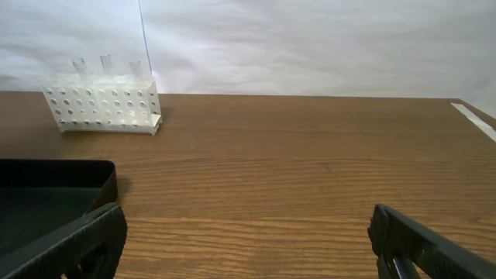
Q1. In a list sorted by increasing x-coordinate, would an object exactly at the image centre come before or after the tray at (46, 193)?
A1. after

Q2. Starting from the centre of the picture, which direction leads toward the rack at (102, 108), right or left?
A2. left

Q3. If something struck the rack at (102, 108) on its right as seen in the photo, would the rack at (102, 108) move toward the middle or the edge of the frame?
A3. the edge

